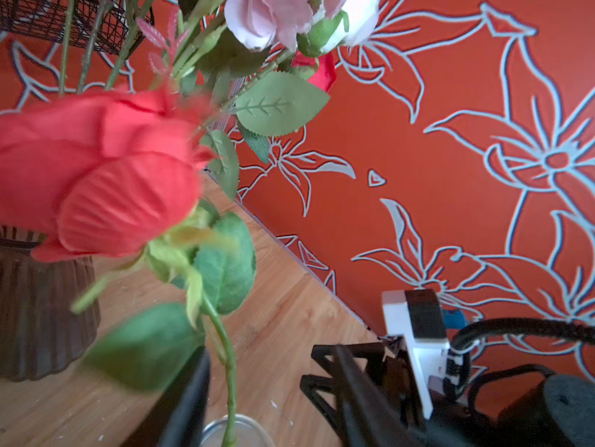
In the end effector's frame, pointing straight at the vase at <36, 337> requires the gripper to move down.
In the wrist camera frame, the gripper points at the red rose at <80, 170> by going up.
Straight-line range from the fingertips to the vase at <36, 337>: 0.271 m.
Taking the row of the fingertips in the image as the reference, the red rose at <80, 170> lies above it.
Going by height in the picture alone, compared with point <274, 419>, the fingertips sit higher.
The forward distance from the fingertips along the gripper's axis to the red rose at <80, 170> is 0.013 m.
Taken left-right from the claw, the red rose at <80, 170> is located 0.057 m to the left.
